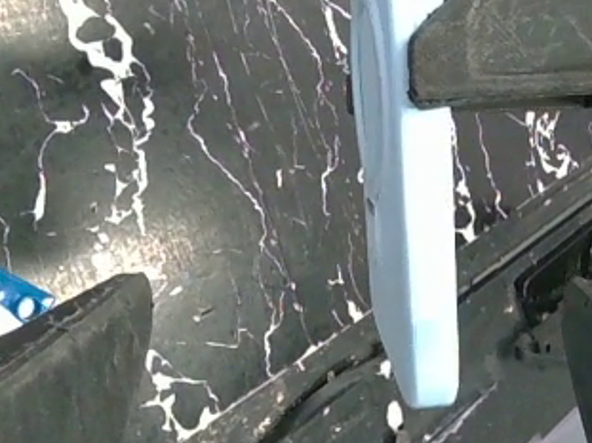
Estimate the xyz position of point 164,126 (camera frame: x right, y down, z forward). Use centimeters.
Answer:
(-5.8, -4.3, 33.8)

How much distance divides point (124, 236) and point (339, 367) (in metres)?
0.142

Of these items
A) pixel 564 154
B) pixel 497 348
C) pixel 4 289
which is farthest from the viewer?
pixel 564 154

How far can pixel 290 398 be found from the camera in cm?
38.3

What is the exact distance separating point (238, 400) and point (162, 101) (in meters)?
0.145

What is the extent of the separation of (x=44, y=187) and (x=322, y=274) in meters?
0.149

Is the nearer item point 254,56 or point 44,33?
point 44,33

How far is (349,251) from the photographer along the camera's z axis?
0.405m

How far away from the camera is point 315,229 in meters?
0.389

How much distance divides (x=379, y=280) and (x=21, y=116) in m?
0.179

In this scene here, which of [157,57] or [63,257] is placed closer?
[63,257]

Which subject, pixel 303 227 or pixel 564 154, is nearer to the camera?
pixel 303 227

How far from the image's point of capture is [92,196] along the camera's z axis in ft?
1.044

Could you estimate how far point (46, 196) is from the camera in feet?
1.008

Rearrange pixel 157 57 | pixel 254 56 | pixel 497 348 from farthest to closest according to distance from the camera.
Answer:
1. pixel 497 348
2. pixel 254 56
3. pixel 157 57

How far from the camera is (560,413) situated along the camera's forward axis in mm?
527

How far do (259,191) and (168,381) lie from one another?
0.099 meters

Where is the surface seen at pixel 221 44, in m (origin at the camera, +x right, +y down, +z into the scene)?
(-0.035, -0.084, 0.356)

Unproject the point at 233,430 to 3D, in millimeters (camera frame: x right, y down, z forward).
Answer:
(-29, 100, 363)

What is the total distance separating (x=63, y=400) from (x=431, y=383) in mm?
86

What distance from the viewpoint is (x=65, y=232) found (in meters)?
0.312

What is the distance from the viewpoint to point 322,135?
39.4 centimetres

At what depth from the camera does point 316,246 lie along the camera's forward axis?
15.37 inches
